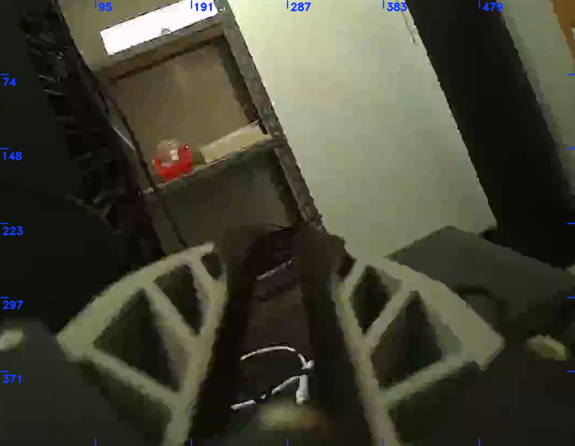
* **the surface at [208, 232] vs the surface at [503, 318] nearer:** The surface at [503, 318]
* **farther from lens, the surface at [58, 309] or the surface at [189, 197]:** The surface at [189, 197]
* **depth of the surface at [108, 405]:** 2.8 in
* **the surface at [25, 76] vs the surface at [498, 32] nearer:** The surface at [25, 76]
